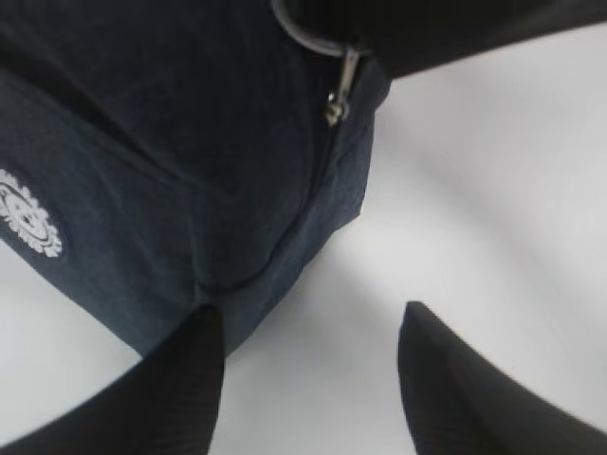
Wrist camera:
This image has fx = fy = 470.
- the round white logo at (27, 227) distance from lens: 0.150 m
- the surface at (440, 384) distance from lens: 0.088 m
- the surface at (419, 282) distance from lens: 0.221 m
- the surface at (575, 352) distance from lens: 0.213 m
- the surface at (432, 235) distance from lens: 0.230 m
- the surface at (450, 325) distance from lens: 0.214 m
